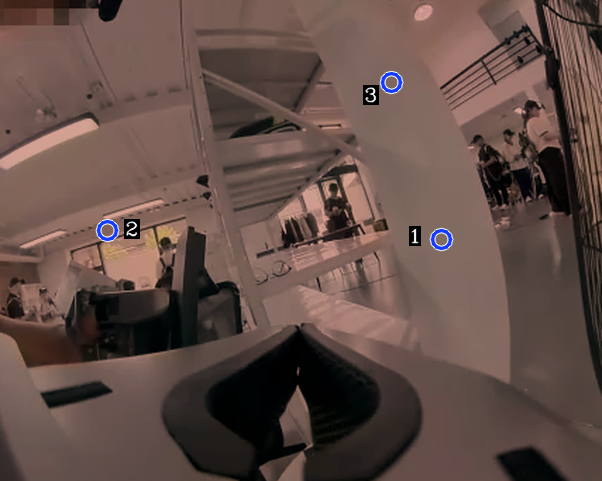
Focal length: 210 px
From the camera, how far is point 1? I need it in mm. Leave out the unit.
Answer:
487
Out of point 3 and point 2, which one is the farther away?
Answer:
point 2
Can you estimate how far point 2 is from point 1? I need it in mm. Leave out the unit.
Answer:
5821
